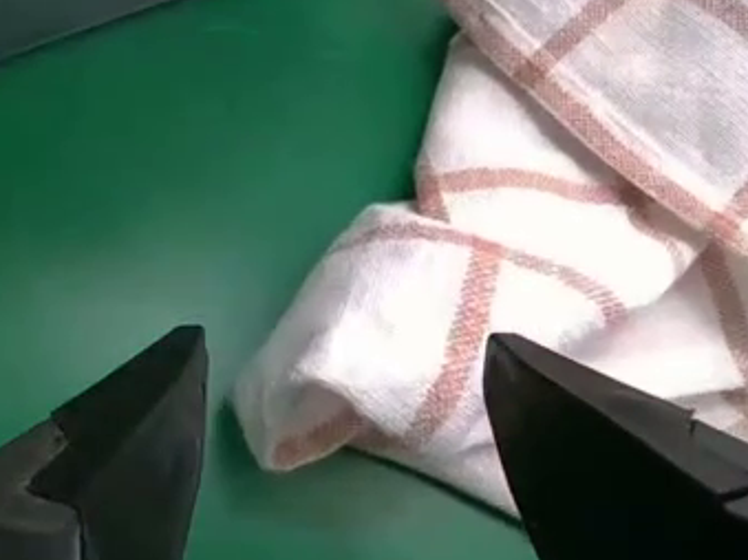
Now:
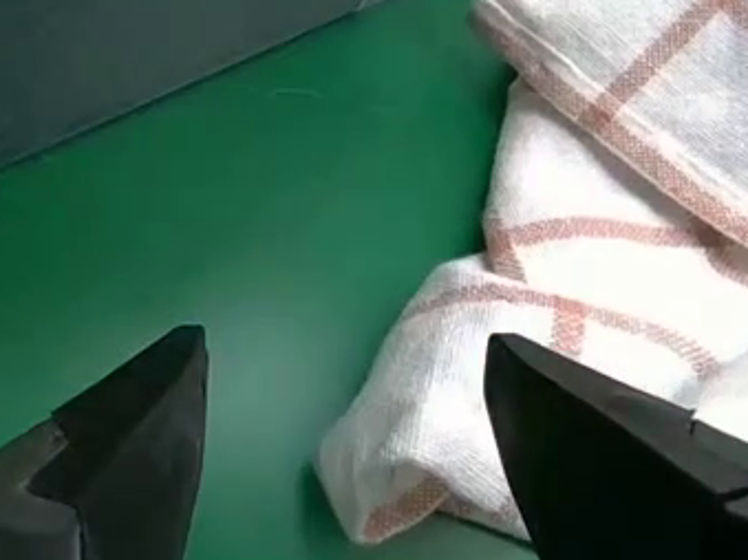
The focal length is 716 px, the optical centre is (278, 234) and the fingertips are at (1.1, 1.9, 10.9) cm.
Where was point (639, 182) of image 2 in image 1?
[568, 138]
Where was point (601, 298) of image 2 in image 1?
[518, 242]
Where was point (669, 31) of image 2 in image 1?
out of view
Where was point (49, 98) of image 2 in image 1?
out of view
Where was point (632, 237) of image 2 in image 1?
[557, 191]
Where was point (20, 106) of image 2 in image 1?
out of view
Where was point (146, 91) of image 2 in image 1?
[82, 17]
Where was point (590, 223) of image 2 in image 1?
[517, 175]
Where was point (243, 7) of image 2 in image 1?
out of view
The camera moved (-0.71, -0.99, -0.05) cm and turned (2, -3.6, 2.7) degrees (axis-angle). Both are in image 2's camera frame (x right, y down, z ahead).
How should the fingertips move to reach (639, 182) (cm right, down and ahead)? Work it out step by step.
Same point in image 1: (568, 138)
Lens distortion: small
With the camera's turn undone = (568, 138) rotated by (-2, 3.6, -2.7) degrees = (616, 146)
Disparity in y = 146 - 182 = -36 px
Pixels from centre = 146 - 234 = -88 px
Depth = (focal length * move down - pixels from centre * move ahead) / disparity = (716 * (-0.99) - (-88) * (-0.05)) / (-36) = (-708.84 - 4.4) / (-36) = -713.24 / (-36) = 19.8 cm
Right of the camera = (x - centre x) * depth / focal length = (639 - 278) * 19.8 / 716 = 10.0 cm
Down from the camera = (y - centre y) * depth / focal length = (182 - 234) * 19.8 / 716 = -1.4 cm
From the fingertips = (right, down, depth) - fingertips = (10.0, -1.4, 19.8) - (1.1, 1.9, 10.9) = (8.9, -3.3, 8.9) cm
Is that point where the fingertips would close? no
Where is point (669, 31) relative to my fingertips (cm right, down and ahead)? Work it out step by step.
Same point in image 1: out of view, so can't triangulate
Depth by eye ~ 19.9 cm
Right of the camera = (x - centre x) * depth / focal length = (669 - 278) * 19.9 / 716 = 10.9 cm
Down from the camera = (y - centre y) * depth / focal length = (31 - 234) * 19.9 / 716 = -5.6 cm
From the fingertips = (right, down, depth) - fingertips = (10.9, -5.6, 19.9) - (1.1, 1.9, 10.9) = (9.8, -7.5, 9.0) cm
Is that point where the fingertips would close? no
